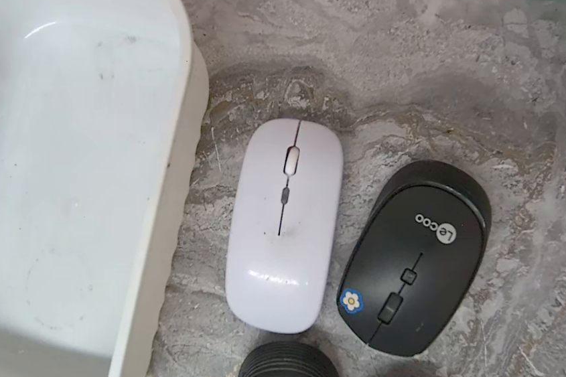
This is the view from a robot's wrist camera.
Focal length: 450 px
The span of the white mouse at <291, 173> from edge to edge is 0.06 m.
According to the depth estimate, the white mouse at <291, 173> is 0.25 m from the camera.
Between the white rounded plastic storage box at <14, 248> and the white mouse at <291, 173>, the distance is 0.19 m.
